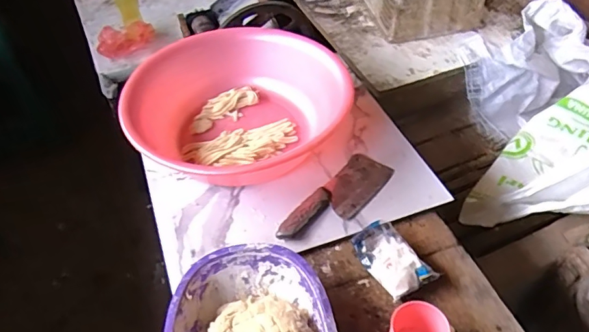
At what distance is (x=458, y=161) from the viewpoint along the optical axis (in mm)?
1452

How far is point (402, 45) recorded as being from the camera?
5.096 feet

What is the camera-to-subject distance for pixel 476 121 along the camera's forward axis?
5.036 ft

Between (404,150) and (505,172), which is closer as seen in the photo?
(404,150)

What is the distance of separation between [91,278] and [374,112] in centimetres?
120.3

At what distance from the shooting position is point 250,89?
1.018 metres

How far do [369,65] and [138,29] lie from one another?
0.749 metres

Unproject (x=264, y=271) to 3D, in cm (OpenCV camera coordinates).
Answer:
(-4.5, 15.8, 71.7)

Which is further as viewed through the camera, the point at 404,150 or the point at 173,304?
the point at 404,150

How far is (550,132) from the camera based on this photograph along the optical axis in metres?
1.268

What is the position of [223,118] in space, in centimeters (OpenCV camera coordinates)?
(-14.6, -9.8, 98.2)

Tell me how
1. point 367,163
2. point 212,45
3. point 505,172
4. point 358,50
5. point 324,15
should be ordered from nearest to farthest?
point 367,163, point 212,45, point 505,172, point 358,50, point 324,15

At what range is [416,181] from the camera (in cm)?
86.1

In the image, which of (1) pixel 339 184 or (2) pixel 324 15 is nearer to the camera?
(1) pixel 339 184

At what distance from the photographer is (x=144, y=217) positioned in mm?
1854

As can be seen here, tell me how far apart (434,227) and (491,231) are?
511 mm

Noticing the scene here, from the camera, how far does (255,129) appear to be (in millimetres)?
952

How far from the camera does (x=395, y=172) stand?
0.879 meters

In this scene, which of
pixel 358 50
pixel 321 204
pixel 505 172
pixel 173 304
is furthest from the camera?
pixel 358 50

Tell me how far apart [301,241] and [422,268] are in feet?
0.631

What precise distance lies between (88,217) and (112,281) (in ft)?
0.897

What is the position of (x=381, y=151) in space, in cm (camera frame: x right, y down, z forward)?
(16.8, -2.8, 92.4)

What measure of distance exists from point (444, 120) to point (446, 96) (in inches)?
3.05
